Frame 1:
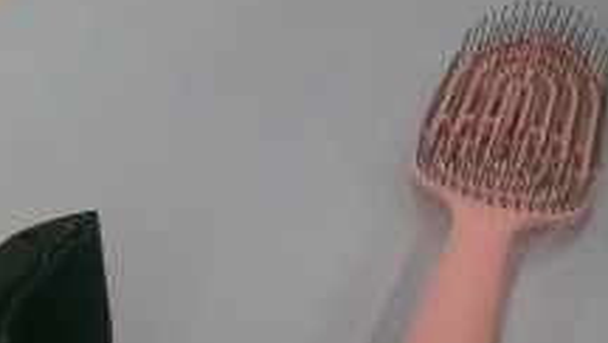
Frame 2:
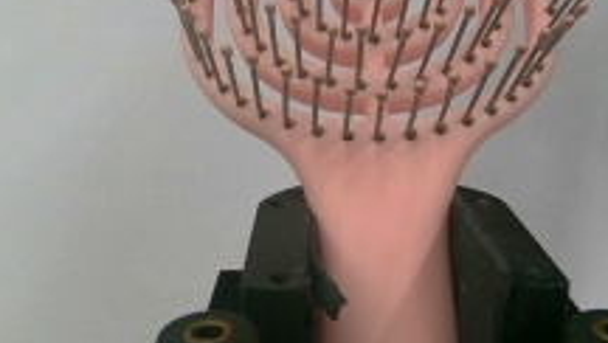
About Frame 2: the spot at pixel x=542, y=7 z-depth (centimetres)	10
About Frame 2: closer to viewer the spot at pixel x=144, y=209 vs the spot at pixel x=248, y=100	spot at pixel x=248, y=100
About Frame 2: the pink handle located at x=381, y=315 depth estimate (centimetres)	9
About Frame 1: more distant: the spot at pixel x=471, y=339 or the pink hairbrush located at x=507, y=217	pink hairbrush located at x=507, y=217
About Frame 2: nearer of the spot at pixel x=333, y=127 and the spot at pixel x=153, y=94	spot at pixel x=333, y=127
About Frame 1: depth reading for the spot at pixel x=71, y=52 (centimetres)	33
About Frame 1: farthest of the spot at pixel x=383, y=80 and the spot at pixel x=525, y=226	spot at pixel x=383, y=80
